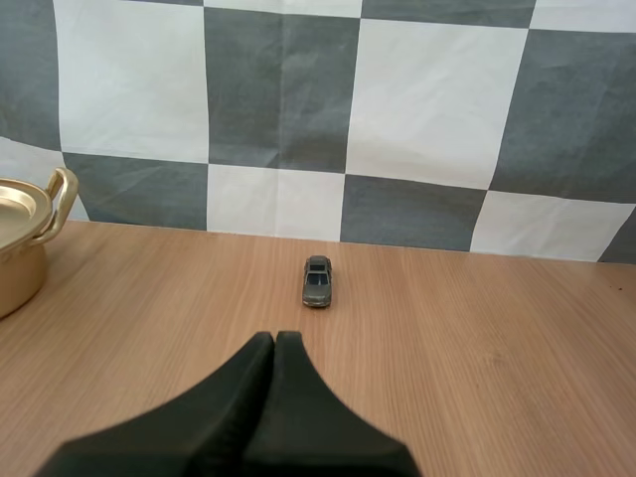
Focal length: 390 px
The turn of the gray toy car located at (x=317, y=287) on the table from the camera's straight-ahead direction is 2°.
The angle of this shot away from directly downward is 60°.
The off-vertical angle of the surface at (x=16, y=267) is 9°.
